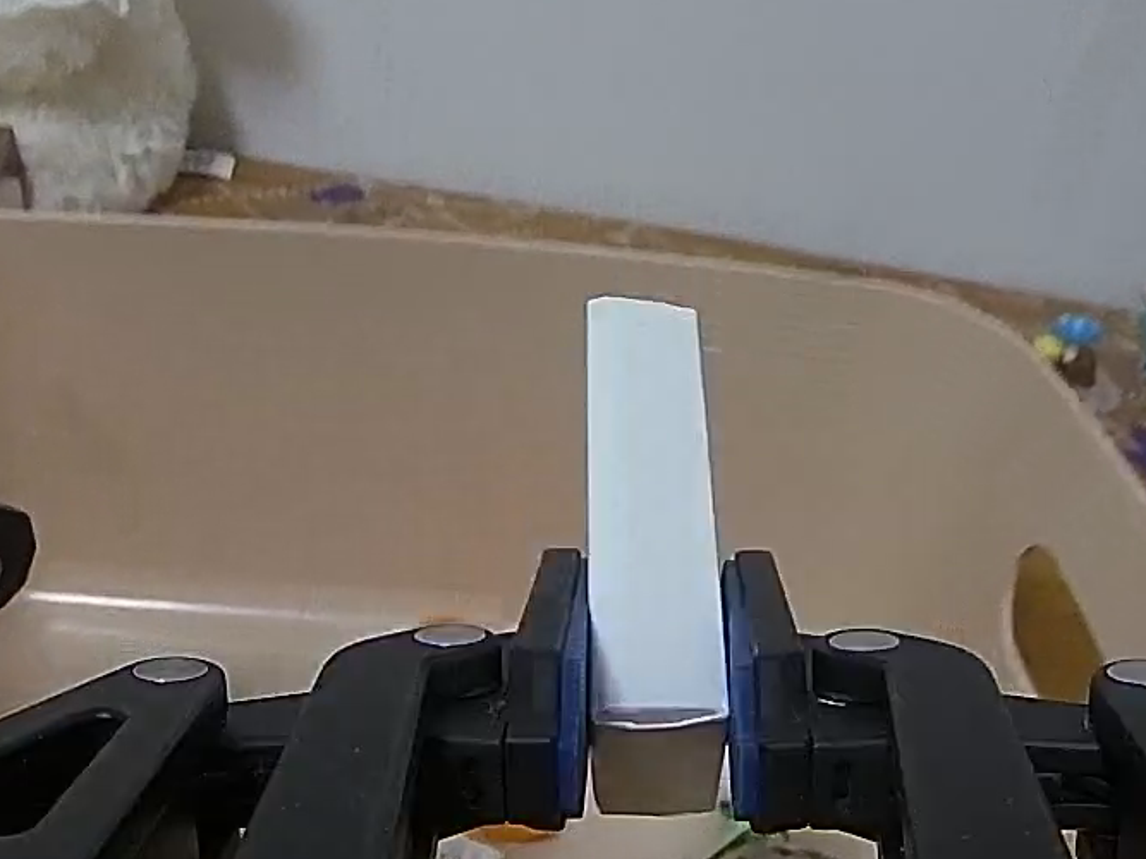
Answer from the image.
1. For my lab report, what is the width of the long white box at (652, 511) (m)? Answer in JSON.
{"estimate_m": 0.014}
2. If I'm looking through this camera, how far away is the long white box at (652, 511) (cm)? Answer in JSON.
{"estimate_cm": 13.2}
